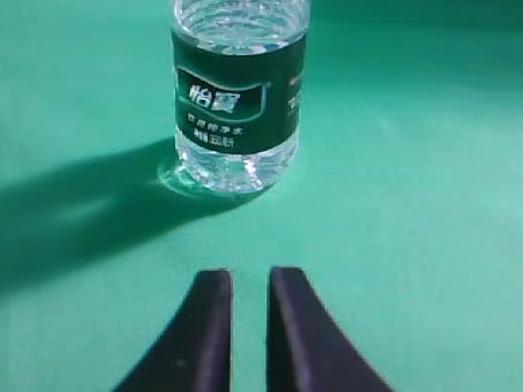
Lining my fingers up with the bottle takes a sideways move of 0.4cm to the left.
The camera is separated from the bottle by 26.3cm.
